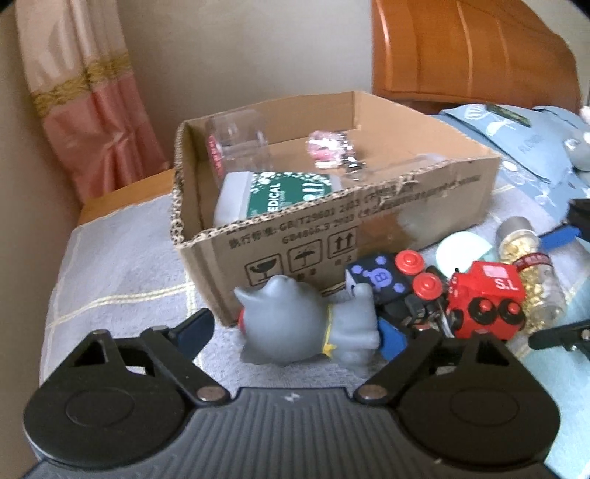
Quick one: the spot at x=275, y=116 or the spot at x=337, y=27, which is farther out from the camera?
The spot at x=337, y=27.
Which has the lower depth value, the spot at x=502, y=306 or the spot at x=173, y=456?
The spot at x=173, y=456.
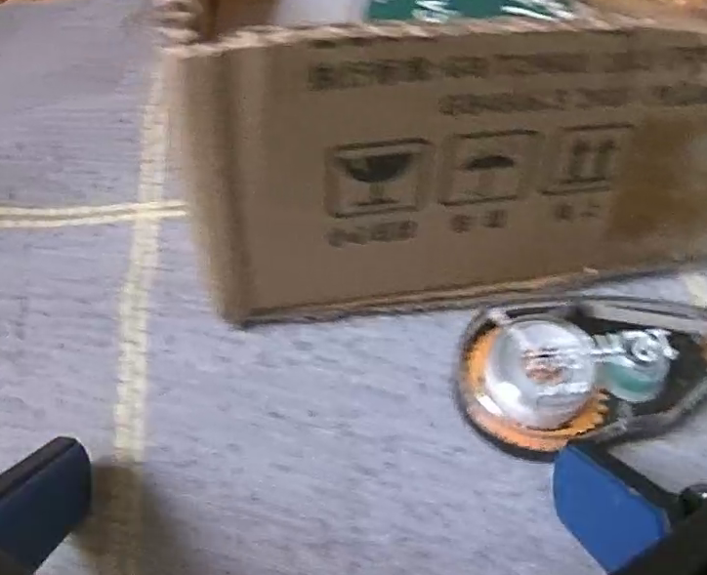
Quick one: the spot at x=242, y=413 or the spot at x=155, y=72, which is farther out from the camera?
The spot at x=155, y=72.
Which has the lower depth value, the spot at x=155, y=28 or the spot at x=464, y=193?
The spot at x=464, y=193.
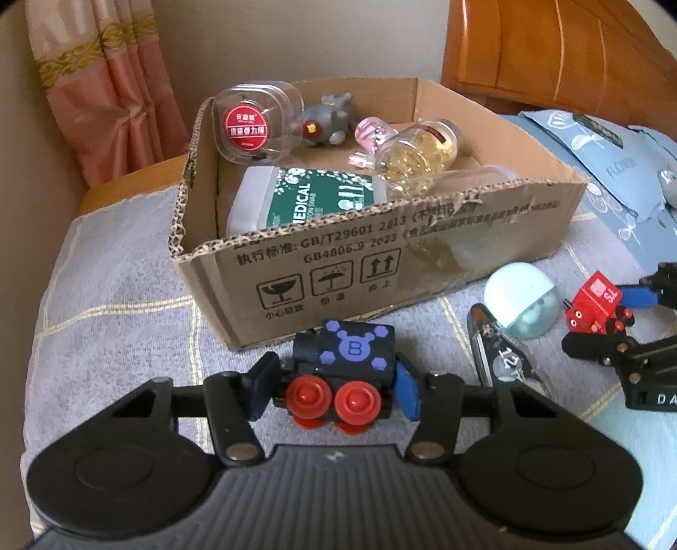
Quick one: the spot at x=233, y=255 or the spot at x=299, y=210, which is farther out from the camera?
The spot at x=299, y=210.
